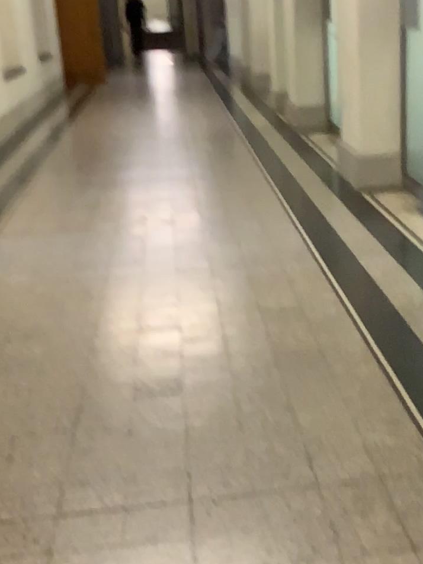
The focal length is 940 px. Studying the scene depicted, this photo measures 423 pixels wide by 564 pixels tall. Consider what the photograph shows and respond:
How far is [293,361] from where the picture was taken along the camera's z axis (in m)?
3.92

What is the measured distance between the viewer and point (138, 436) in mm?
3350

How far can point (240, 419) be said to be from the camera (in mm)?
3424

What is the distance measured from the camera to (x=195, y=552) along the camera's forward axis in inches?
103

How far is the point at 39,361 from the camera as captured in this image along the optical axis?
415cm

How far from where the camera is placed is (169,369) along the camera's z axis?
393cm

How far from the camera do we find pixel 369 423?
10.9ft
